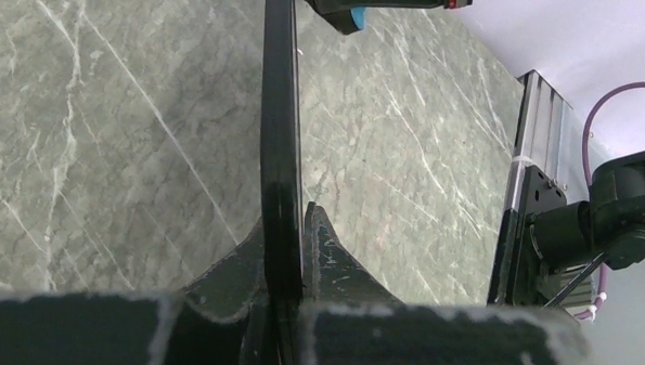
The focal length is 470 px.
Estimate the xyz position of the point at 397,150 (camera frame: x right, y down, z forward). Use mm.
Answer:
(72, -32, 452)

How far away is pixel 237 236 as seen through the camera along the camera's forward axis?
1.067ft

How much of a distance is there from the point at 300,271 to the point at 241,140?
273mm

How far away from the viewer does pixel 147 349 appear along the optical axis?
0.032 m

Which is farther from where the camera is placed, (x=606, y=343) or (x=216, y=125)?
(x=606, y=343)

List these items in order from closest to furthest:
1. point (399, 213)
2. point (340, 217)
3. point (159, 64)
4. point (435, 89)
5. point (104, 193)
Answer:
point (104, 193), point (159, 64), point (340, 217), point (399, 213), point (435, 89)

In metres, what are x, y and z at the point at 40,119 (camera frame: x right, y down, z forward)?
(-0.169, -0.038, 0.277)

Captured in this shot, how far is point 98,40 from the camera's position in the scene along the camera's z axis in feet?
1.032

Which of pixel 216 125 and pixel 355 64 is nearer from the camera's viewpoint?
pixel 216 125

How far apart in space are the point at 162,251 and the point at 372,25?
1.102 ft

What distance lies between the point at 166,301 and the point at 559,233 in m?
0.512

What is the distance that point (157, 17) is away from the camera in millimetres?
348

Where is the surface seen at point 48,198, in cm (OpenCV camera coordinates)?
(-15.7, 0.9, 26.6)

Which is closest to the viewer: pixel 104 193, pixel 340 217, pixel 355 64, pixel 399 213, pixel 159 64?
pixel 104 193

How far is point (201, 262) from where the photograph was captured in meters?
0.304

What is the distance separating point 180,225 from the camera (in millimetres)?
304

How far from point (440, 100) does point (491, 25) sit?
0.720 feet

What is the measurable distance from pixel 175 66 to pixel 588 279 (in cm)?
51.4

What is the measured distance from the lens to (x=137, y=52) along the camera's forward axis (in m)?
0.329

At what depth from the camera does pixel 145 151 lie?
1.009 feet

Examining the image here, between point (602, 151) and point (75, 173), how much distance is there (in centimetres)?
73.6

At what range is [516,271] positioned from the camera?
47.5cm

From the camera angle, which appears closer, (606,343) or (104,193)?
(104,193)
